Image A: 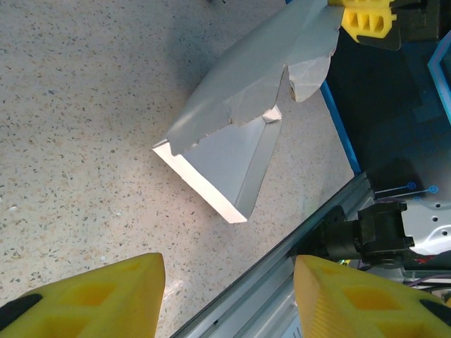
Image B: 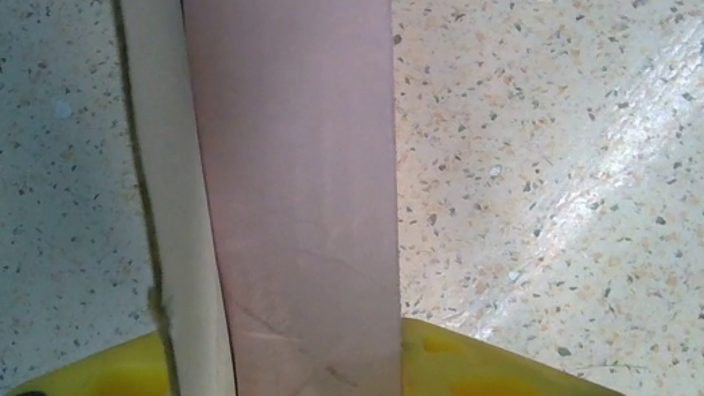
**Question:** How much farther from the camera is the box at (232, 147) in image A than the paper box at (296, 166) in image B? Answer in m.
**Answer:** 0.321 m

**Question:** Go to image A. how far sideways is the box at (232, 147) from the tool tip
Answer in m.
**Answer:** right by 0.003 m

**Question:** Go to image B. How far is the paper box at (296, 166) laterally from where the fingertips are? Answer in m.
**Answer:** left by 0.003 m

